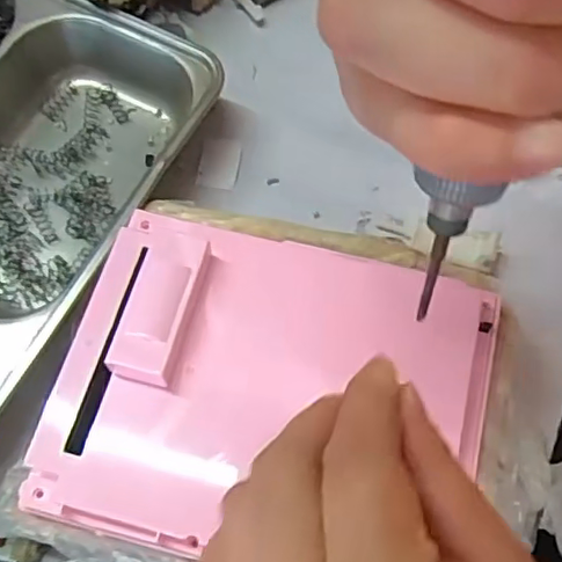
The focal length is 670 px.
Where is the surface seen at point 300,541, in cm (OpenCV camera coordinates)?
(0.5, 6.1, 15.5)

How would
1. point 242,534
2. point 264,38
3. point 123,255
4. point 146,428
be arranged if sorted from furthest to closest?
point 264,38 → point 123,255 → point 146,428 → point 242,534

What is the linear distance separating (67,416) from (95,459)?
0.064ft

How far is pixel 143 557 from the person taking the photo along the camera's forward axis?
244mm

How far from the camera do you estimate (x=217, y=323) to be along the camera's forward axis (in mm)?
259

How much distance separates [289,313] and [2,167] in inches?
7.05

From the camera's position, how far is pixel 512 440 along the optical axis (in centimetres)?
26.3

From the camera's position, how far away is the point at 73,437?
9.42 inches

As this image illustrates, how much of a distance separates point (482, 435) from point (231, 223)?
136 mm

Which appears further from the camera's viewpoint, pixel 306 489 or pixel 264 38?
pixel 264 38

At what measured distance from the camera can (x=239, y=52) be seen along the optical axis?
0.383m

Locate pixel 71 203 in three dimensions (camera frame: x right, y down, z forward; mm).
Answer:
(-106, -39, 339)

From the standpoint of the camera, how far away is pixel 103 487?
0.232 meters

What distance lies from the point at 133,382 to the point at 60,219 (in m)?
0.125

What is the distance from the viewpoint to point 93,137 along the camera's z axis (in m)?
0.355

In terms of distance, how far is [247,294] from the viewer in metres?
0.266

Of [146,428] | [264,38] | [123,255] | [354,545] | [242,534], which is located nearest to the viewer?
[354,545]

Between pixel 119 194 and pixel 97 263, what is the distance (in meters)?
0.062

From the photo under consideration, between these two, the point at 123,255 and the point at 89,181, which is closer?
the point at 123,255

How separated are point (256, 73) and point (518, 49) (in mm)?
292

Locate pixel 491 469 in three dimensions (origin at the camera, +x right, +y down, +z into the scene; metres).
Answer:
(0.081, 0.072, 0.255)

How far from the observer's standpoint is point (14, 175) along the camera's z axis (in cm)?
34.1
